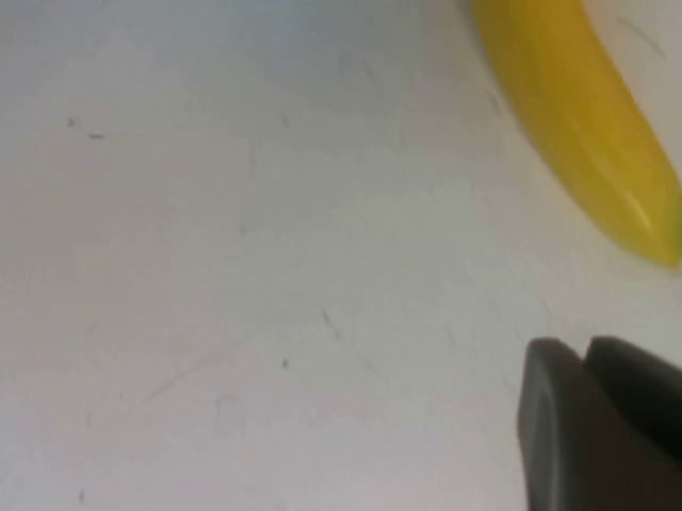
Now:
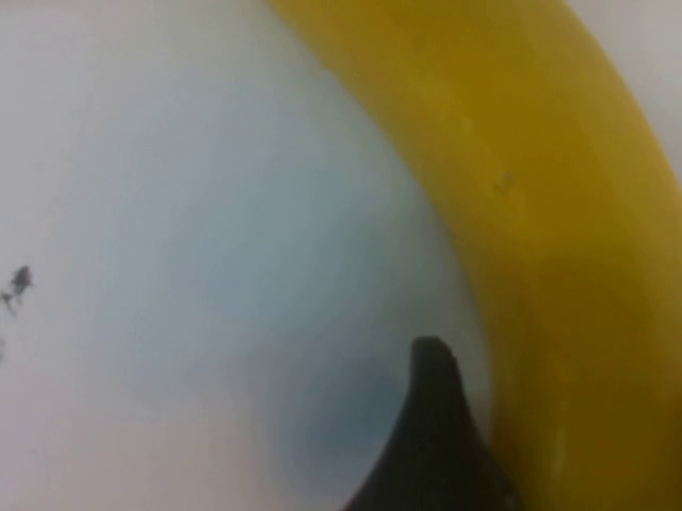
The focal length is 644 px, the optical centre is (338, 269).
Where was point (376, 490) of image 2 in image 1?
on the gripper
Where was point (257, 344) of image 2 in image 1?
out of view
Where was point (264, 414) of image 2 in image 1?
out of view
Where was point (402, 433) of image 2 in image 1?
on the gripper
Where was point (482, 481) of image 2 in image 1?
on the gripper
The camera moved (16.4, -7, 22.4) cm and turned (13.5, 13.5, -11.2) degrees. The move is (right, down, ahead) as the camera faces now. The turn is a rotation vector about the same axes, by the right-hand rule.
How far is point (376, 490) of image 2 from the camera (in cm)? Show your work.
In image 1: it moves with the camera, so can't triangulate
Depth ≈ 7.0 cm
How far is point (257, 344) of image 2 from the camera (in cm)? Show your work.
In image 1: out of view, so can't triangulate
Depth ≈ 13.6 cm
